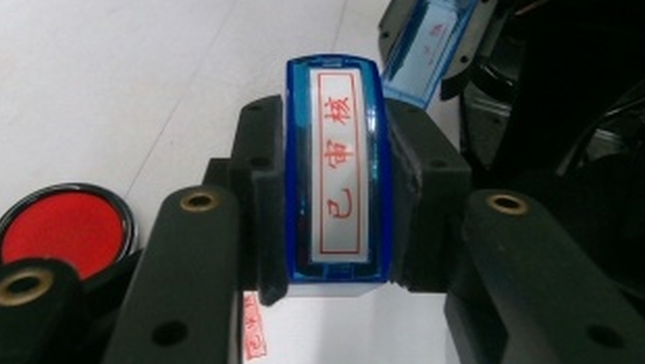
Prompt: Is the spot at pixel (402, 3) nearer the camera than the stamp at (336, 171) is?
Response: No

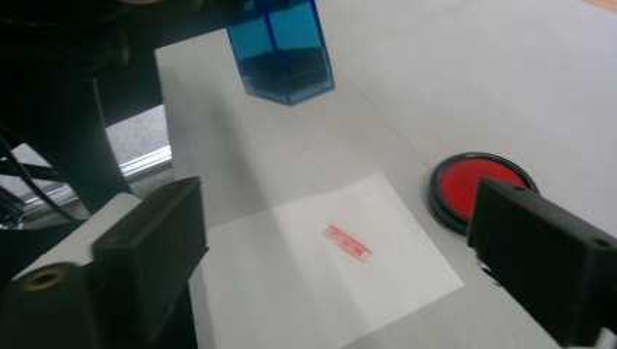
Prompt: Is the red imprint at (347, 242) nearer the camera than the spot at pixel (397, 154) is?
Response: Yes

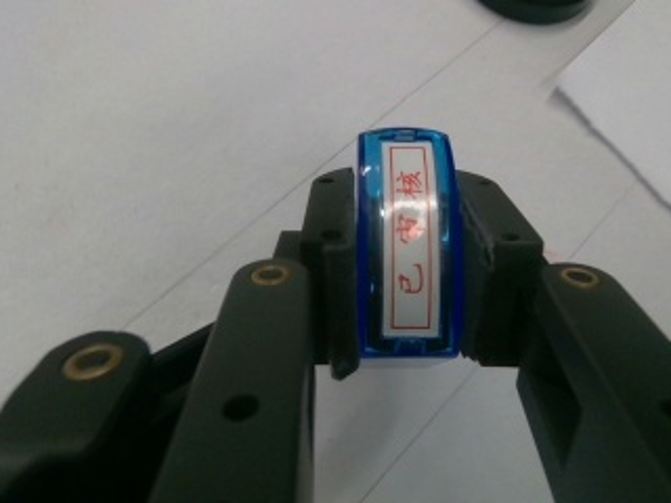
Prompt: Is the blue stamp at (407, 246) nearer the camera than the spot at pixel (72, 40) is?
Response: Yes

